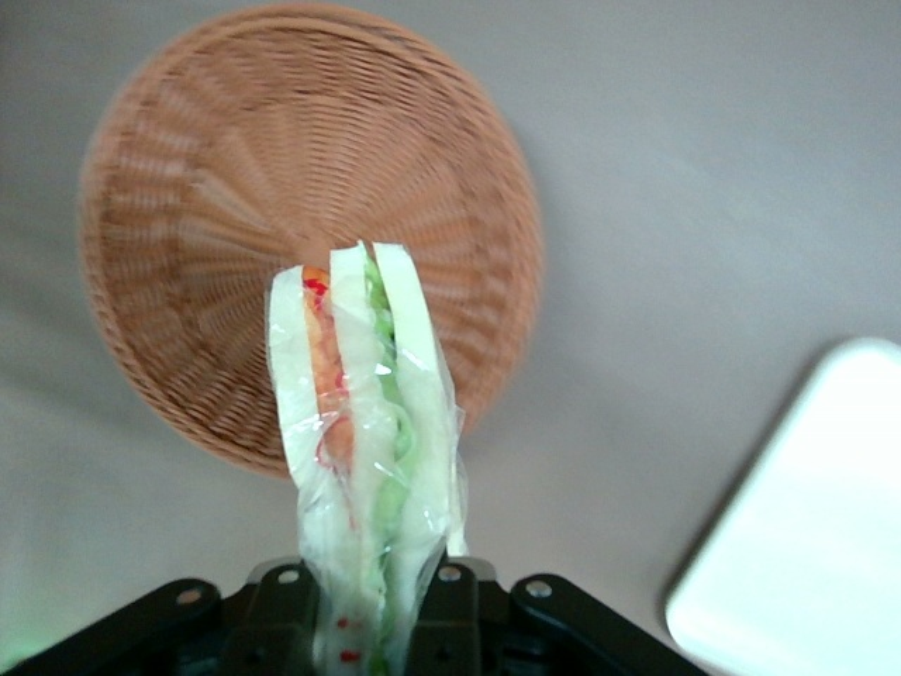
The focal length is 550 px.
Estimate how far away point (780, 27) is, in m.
0.335
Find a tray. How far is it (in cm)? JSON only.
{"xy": [803, 535], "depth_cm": 39.3}
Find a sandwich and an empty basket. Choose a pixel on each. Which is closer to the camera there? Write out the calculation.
Sandwich: pixel (362, 424), depth ≈ 12.8 cm
Empty basket: pixel (210, 254), depth ≈ 38.7 cm
Comparison: 12.8 < 38.7
Answer: sandwich
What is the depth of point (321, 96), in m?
0.359
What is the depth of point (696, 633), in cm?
41.6
